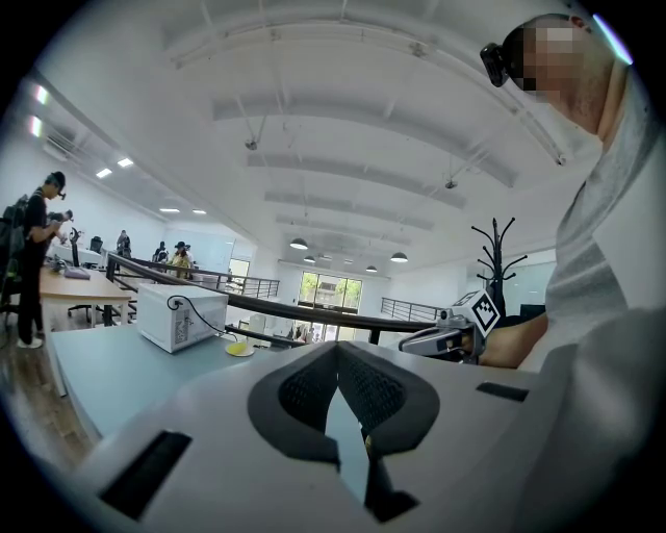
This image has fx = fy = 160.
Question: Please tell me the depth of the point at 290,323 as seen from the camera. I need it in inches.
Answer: 277.7 inches.

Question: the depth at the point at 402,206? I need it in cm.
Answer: 393.3 centimeters.

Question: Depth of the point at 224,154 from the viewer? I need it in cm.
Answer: 230.1 centimeters.

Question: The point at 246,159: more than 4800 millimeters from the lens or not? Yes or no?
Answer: No.

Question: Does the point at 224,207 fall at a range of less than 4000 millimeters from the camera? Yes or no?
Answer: Yes.

